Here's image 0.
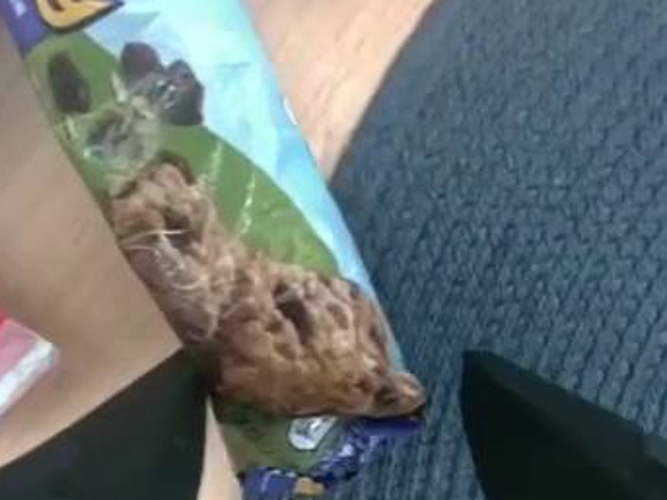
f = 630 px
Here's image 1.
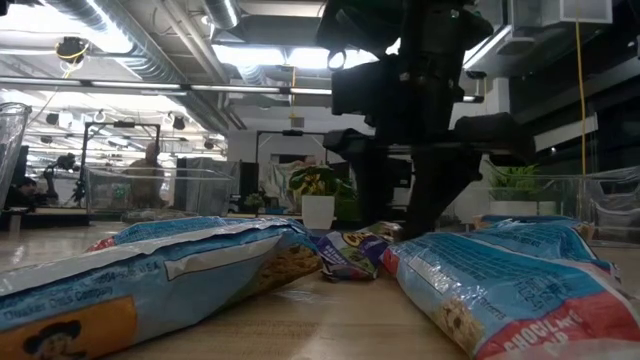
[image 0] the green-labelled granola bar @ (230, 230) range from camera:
3.6 inches
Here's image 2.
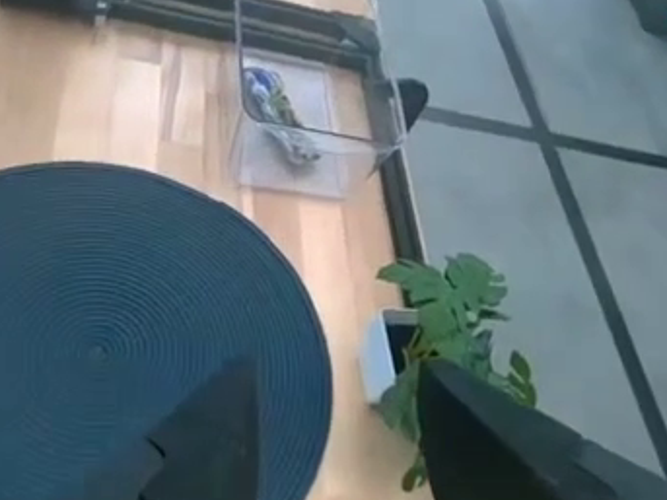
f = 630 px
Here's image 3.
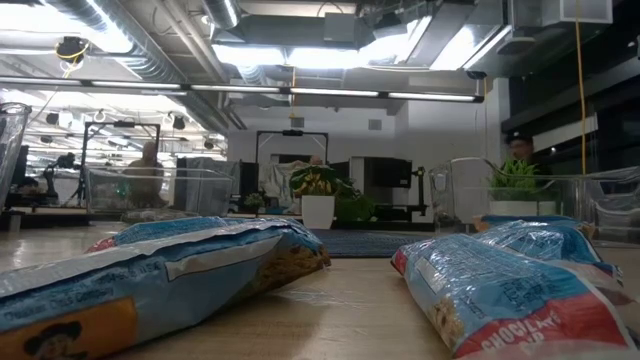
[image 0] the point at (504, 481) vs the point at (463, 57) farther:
the point at (463, 57)
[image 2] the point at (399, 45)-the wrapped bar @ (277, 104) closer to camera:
the wrapped bar @ (277, 104)
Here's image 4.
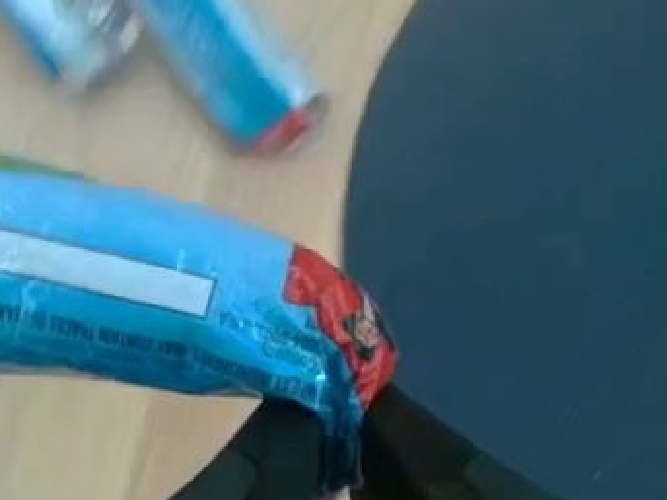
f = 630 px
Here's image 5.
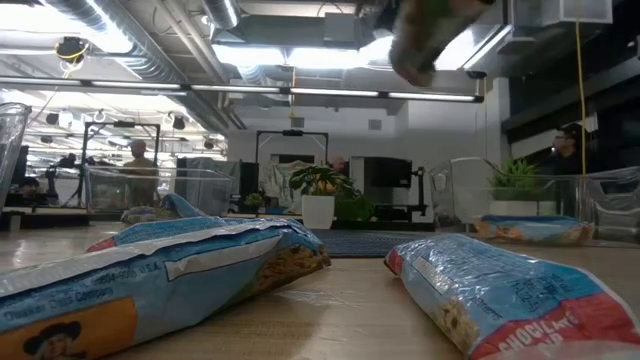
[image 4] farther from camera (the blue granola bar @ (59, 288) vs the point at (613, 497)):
the point at (613, 497)
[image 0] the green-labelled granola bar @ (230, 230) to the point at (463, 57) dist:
2.3 inches
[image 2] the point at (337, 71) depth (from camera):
30.2 inches
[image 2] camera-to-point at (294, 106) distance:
27.8 inches
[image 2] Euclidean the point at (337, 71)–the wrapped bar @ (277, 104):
5.3 inches
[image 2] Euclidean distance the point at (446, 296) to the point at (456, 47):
86.3 inches
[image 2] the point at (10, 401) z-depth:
16.7 inches
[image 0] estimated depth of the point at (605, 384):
5.2 inches
